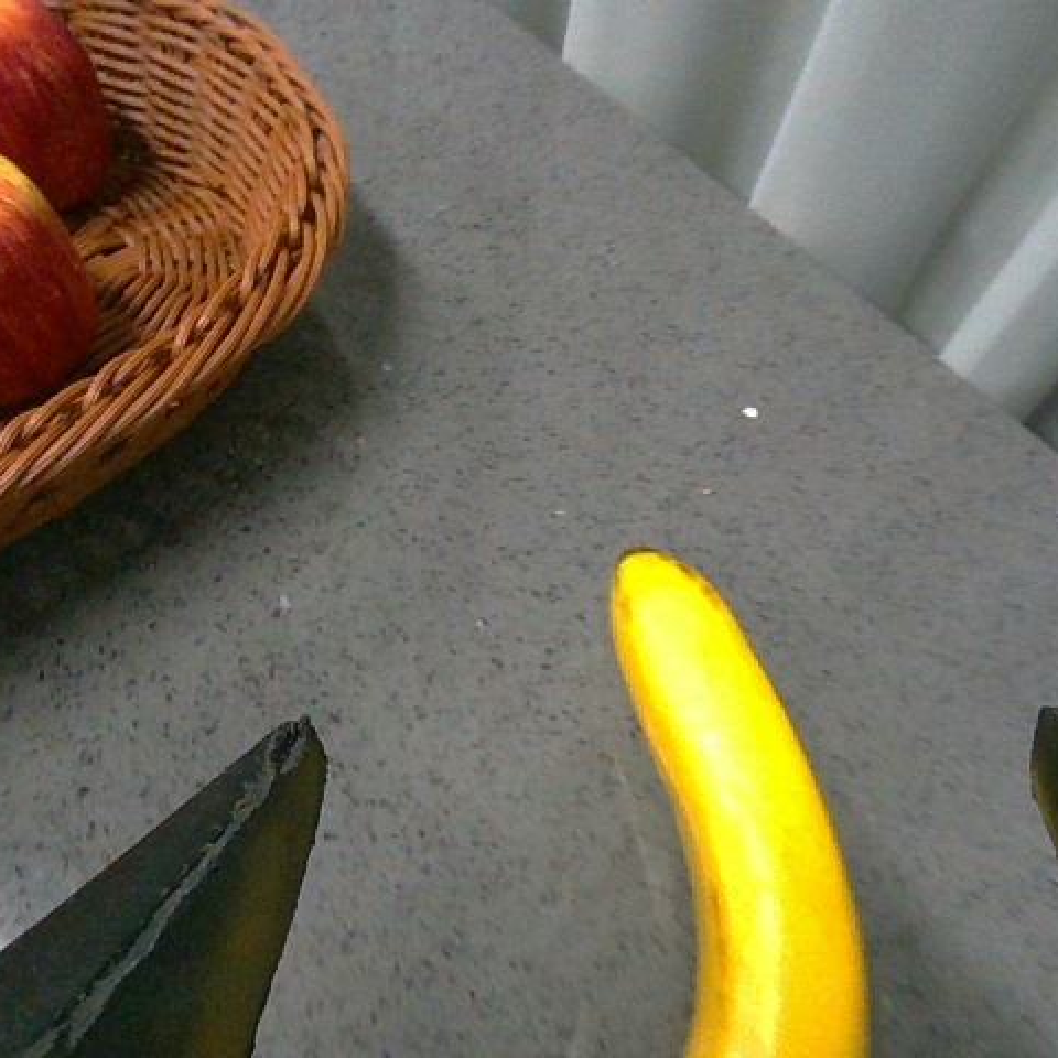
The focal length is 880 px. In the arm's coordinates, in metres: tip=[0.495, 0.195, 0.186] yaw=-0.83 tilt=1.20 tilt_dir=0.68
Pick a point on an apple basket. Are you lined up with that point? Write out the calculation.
Apple basket: pixel (214, 221)
Spot straight below the gripper: (498, 1001)
Gap right in the image ≈ -0.129 m
Gap up in the image ≈ 0.250 m
Image right, in the arm's axes = (cos(yaw), sin(yaw)) = (cos(-0.83), sin(-0.83)) = (0.675, -0.738)
Image up, in the arm's axes = (-sin(yaw), cos(yaw)) = (0.738, 0.675)
Move = gap right × image right + gap up × image up = -0.129 × (0.675, -0.738) + 0.250 × (0.738, 0.675) = (0.097, 0.264) m
New position = tip + move = (0.495, 0.195) + (0.097, 0.264) = (0.592, 0.459) m
Length of the move = √(0.097² + 0.264²) = 0.281 m
Lined up (within 0.02 m)? 0.281 ≥ 0.02, so no
